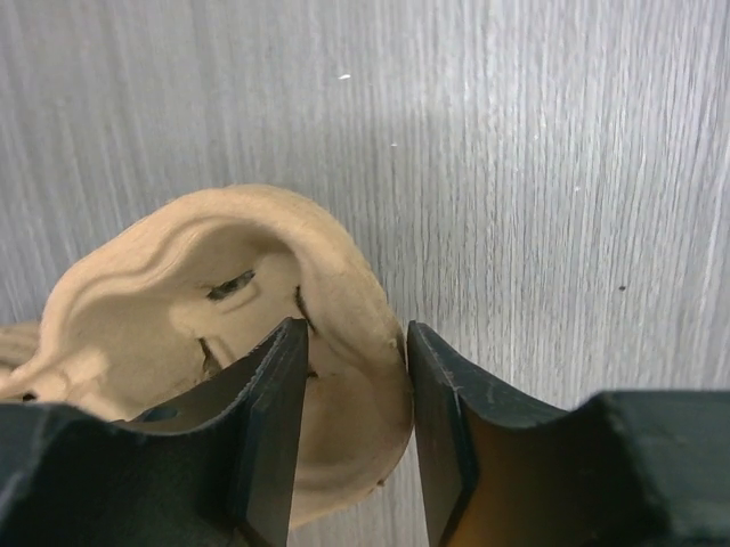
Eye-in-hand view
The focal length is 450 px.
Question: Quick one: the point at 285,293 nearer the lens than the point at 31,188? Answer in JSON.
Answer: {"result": true}

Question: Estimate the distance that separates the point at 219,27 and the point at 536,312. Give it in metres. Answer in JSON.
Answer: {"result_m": 0.176}

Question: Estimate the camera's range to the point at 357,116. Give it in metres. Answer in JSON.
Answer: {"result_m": 0.180}

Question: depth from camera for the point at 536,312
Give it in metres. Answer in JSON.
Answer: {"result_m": 0.193}

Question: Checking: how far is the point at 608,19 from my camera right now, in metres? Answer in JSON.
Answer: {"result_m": 0.161}

